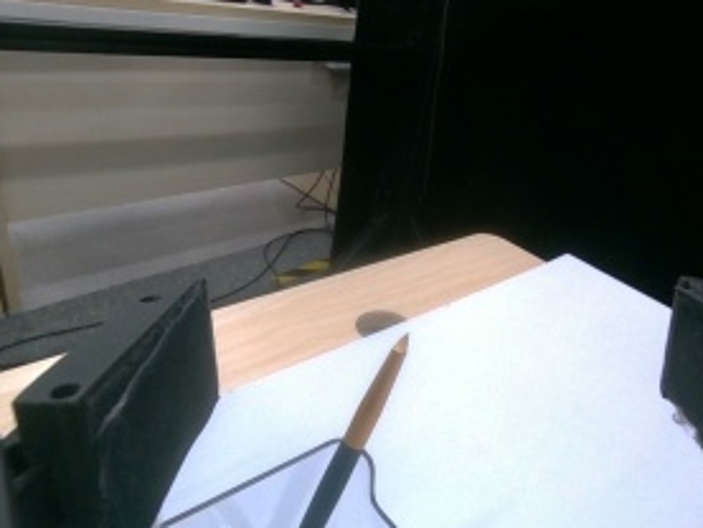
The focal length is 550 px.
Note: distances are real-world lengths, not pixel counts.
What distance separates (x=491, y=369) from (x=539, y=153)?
106.3cm

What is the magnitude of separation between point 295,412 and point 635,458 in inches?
8.34

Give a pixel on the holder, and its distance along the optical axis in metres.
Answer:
(280,511), 0.170 metres

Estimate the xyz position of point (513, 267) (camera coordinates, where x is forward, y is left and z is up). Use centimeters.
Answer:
(57.0, -17.2, -0.4)

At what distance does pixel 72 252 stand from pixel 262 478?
5.288 ft

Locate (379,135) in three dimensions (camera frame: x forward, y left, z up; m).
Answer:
(1.411, -0.074, 0.328)

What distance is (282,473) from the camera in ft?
0.544

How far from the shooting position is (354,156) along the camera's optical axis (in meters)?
1.402

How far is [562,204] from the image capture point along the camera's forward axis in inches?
51.31

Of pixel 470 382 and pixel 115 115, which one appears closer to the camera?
pixel 470 382

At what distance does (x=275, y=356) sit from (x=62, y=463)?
1.089 feet

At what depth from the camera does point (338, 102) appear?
6.019 feet

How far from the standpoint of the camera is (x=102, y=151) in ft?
4.511

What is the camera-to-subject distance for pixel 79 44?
33.26 inches

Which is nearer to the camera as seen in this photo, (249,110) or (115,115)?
(115,115)

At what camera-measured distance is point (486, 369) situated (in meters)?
0.387

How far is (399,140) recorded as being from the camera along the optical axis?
1460 mm
